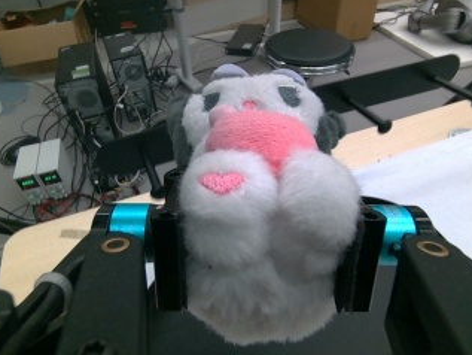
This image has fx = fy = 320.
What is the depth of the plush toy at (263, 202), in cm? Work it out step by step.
Real size: about 4.0 cm
Edge pixels: (182, 211), (358, 192)
Size in pixels = sqrt((358 - 182)^2 + (211 - 192)^2) = 177 px
Distance from the camera = focal length * real size / size in pixels = 320 * 4.0 / 177 = 7.2 cm
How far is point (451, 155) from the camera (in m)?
0.425
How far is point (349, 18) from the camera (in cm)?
207.5
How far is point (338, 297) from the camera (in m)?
0.079
